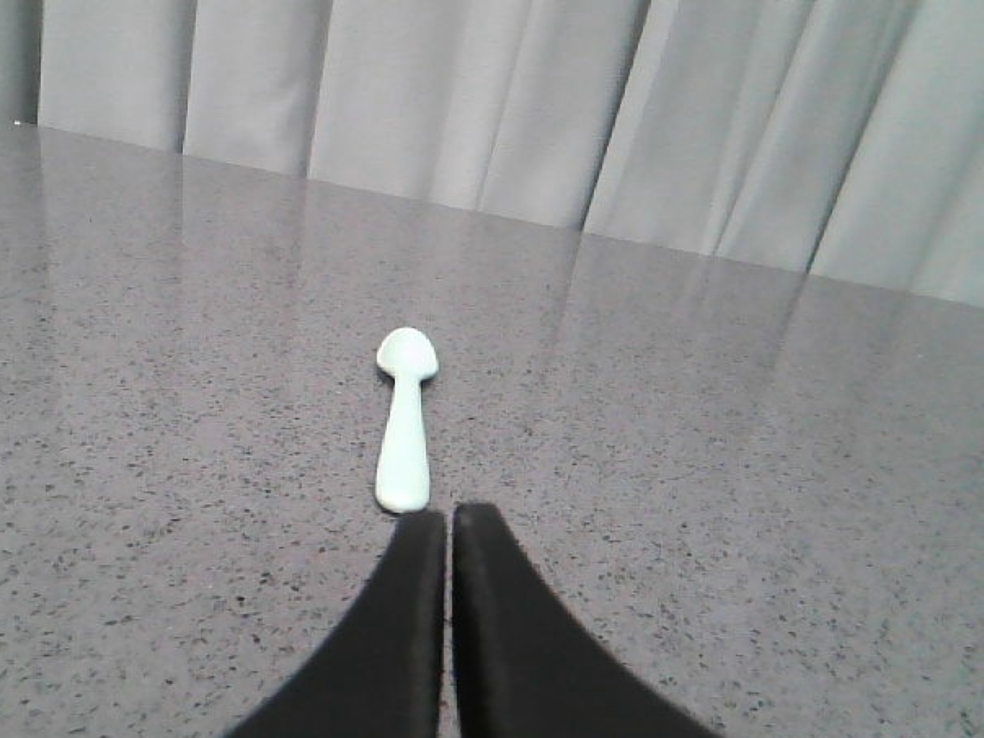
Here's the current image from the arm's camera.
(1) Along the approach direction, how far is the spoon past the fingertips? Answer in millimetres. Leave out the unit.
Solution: 291
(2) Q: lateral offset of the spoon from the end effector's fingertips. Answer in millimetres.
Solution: left 14
